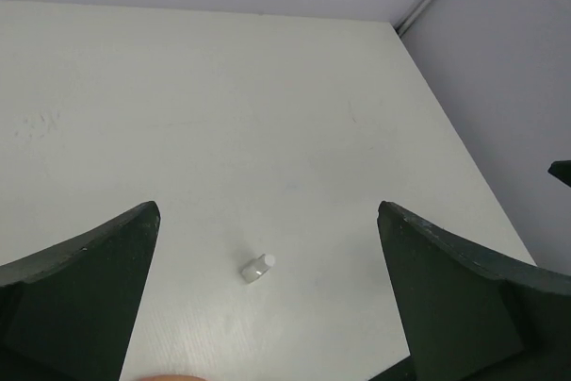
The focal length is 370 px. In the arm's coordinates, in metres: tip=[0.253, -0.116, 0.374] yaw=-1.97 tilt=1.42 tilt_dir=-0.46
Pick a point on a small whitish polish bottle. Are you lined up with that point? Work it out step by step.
Small whitish polish bottle: at (257, 267)
Going straight down, the gripper lands at: (154, 319)
Error right in the picture ≈ 0.123 m
Error up in the picture ≈ 0.069 m
Picture right, in the arm's axes = (cos(yaw), sin(yaw)) = (cos(-1.97), sin(-1.97)) = (-0.389, -0.921)
Picture up, in the arm's axes = (-sin(yaw), cos(yaw)) = (0.921, -0.389)
Move = error right × picture right + error up × picture up = 0.123 × (-0.389, -0.921) + 0.069 × (0.921, -0.389) = (0.016, -0.140) m
New position = tip + move = (0.253, -0.116) + (0.016, -0.140) = (0.269, -0.256) m
Length of the move = √(0.016² + (-0.140)²) = 0.141 m
Lined up (within 0.02 m)? 0.141 ≥ 0.02, so no
